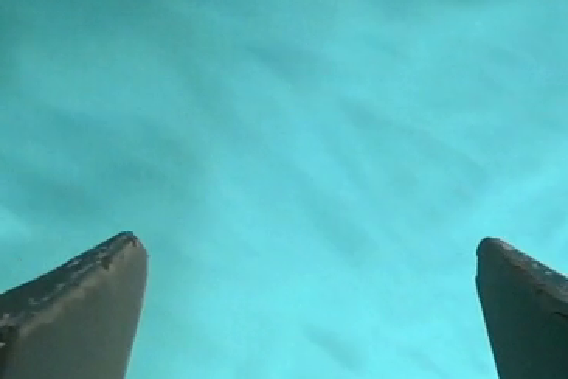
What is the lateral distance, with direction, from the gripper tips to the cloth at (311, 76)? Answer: left by 4 millimeters
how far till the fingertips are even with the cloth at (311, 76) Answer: 117 millimeters
